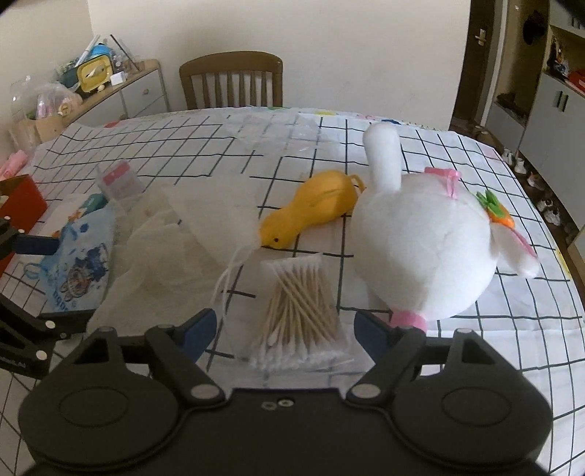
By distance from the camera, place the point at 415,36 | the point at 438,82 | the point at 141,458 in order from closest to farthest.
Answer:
the point at 141,458
the point at 415,36
the point at 438,82

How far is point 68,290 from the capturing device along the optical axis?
172mm

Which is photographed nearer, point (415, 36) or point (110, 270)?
point (110, 270)

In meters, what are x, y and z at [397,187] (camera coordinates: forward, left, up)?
(0.145, -0.063, 0.036)

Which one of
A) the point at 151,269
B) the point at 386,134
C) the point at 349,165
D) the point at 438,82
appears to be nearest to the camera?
the point at 386,134

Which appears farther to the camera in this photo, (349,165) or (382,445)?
(349,165)

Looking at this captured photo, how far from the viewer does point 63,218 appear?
0.234 m

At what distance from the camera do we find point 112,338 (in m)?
0.074

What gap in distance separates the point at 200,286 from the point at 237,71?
3.272ft

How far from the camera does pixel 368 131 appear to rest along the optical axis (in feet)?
0.479

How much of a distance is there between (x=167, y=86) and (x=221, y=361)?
4.128ft

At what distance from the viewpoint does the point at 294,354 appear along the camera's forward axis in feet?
0.485

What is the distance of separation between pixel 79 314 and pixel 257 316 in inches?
5.26

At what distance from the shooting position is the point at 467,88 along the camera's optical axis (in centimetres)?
192.9

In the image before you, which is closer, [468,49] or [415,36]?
[415,36]

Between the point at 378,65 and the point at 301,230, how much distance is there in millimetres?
1005

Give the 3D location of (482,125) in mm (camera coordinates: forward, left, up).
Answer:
(2040, -1989, 1275)

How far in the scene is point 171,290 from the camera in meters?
0.176

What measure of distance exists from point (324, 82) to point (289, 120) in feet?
2.452

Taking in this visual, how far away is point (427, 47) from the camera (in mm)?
740

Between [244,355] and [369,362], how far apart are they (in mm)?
80

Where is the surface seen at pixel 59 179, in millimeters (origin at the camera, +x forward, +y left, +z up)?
(342, 402, 124)

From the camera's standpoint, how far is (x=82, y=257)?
179mm
